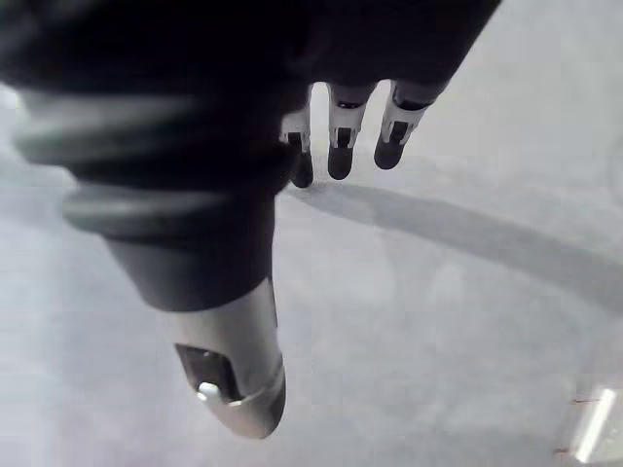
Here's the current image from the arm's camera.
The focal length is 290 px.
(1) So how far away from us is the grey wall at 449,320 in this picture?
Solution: 22.1 centimeters
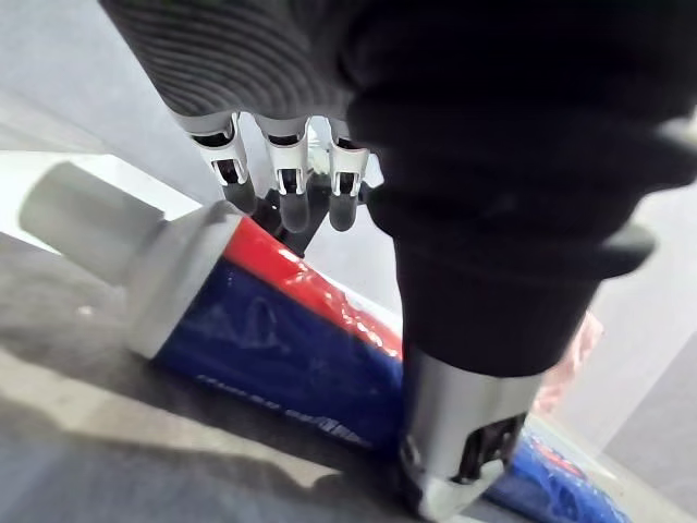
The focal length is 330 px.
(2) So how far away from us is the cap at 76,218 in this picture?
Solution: 8.3 centimeters
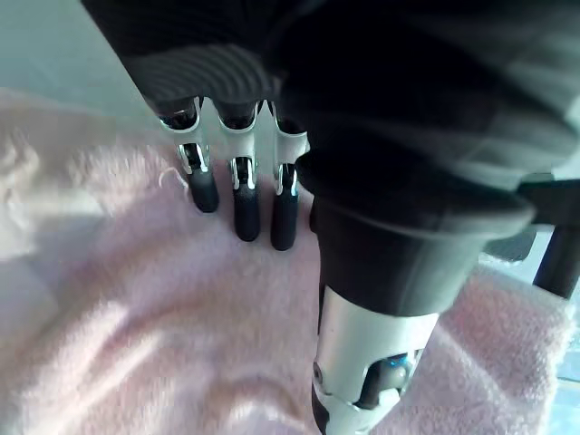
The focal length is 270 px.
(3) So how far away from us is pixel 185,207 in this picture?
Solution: 14.1 centimeters
